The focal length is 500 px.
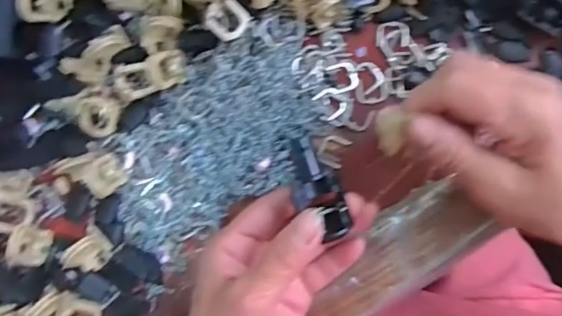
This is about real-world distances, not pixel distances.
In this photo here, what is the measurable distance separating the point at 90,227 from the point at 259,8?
17.0 centimetres

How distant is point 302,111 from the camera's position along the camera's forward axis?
0.31 metres

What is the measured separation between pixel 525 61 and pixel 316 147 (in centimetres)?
14.5

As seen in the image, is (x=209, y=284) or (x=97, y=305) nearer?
(x=209, y=284)

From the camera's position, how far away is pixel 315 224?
238 millimetres

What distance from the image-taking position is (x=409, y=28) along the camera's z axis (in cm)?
31.0

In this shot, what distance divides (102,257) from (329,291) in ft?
0.47

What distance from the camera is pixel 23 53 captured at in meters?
0.33

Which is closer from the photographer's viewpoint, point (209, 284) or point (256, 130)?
point (209, 284)

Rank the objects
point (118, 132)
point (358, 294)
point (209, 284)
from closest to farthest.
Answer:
1. point (209, 284)
2. point (358, 294)
3. point (118, 132)

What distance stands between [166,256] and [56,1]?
17.7 cm

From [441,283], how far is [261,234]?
197 millimetres

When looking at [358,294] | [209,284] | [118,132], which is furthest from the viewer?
[118,132]

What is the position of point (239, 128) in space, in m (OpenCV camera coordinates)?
(-0.024, -0.019, 0.309)

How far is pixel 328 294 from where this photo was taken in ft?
0.98

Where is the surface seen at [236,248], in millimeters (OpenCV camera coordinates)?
(-21, 45, 259)

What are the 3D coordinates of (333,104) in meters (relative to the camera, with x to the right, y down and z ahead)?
(0.035, -0.034, 0.314)

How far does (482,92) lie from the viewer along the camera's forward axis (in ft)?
0.68

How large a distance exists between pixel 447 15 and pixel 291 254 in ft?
0.60

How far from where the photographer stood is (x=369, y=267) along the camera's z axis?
296 mm

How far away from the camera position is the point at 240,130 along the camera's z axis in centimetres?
30.9

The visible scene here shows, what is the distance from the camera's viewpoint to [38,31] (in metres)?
0.33
